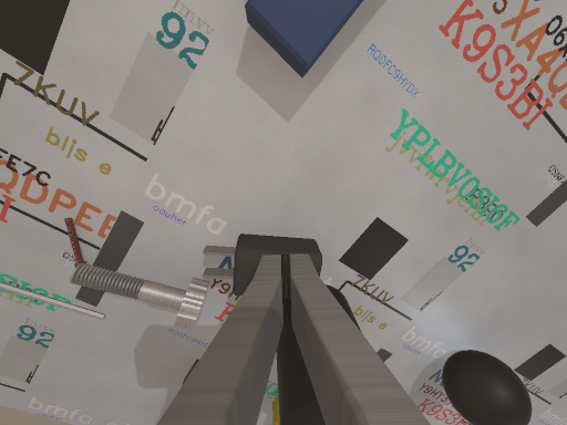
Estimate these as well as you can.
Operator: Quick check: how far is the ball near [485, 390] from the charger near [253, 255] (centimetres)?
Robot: 15.5 cm
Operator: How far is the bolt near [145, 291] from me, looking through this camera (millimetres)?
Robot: 112 mm
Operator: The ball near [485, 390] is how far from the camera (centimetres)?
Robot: 13.4 cm
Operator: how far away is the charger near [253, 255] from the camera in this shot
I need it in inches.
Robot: 4.1 in
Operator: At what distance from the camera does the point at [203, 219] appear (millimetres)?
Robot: 118 mm
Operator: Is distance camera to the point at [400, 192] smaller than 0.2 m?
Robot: Yes
